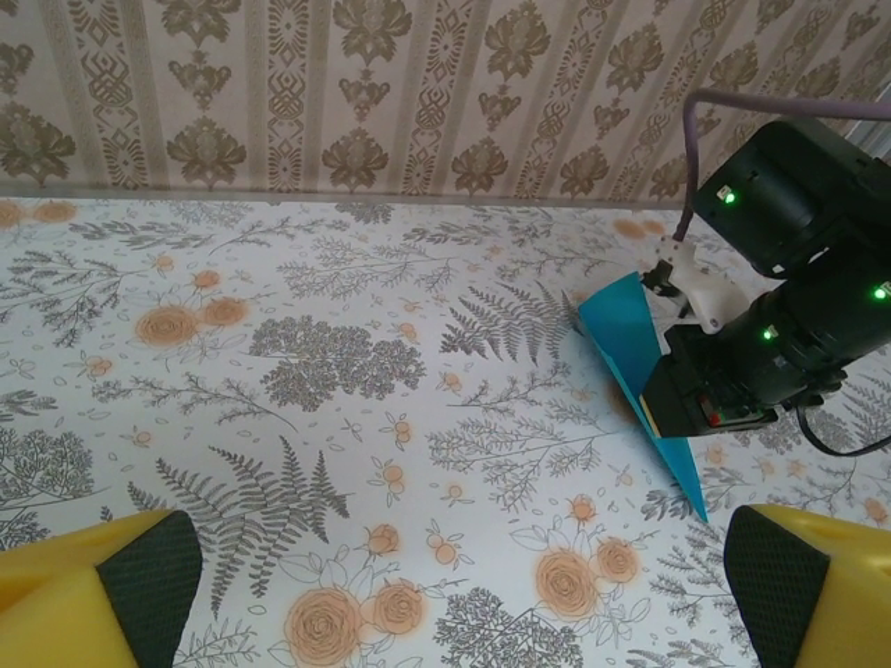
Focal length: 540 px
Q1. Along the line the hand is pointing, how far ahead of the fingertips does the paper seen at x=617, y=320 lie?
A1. 35.7 centimeters

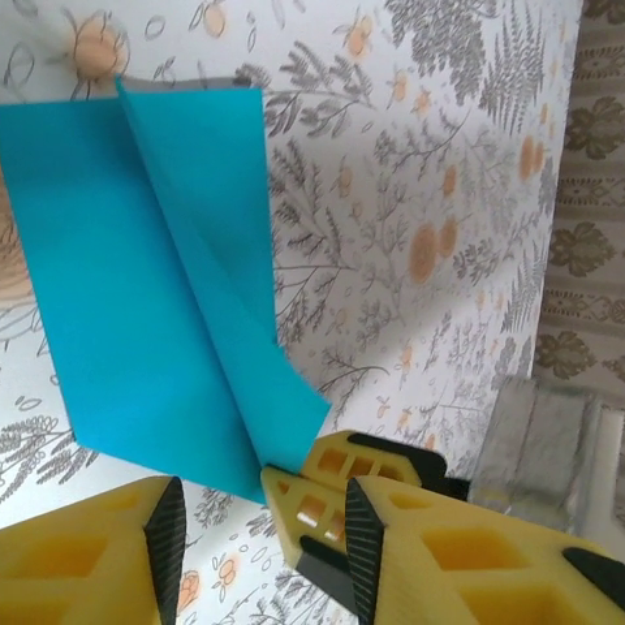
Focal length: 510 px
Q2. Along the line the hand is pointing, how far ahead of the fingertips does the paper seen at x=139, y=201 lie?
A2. 8.6 centimeters

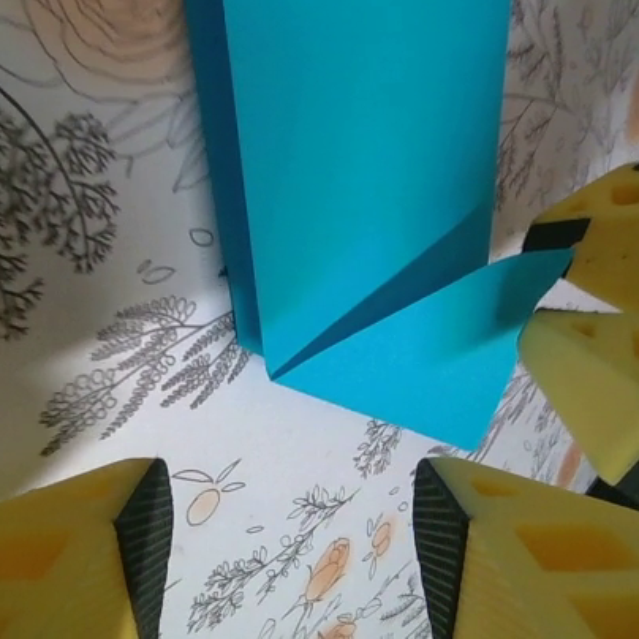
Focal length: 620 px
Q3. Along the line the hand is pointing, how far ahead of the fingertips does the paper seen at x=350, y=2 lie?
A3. 4.9 centimeters

